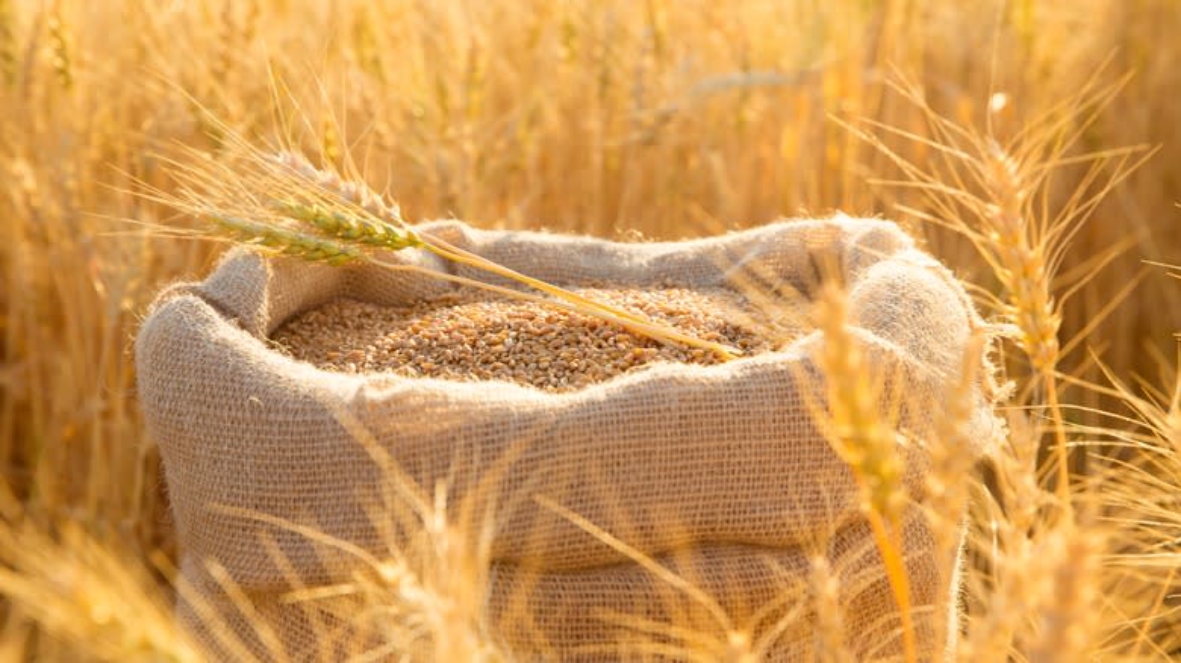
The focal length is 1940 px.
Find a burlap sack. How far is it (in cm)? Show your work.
Location: (567, 448)
Opposite edges: (161, 448), (997, 430)
Apparent span = √((997 − 161)² + (448 − 430)²) = 836 px
Real span ≈ 33.7 cm
Distance from the camera = focal length × real span / apparent span = 1940 × 33.7 / 836 = 78.2 cm
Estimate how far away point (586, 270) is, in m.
0.986
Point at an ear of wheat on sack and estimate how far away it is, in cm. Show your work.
Location: (355, 229)
Opposite edges: (173, 170), (741, 351)
Apparent span = √((741 − 173)² + (351 − 170)²) = 596 px
Real span ≈ 25.9 cm
Distance from the camera = focal length × real span / apparent span = 1940 × 25.9 / 596 = 84.3 cm
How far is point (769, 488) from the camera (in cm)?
78.2
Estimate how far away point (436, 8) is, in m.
1.182
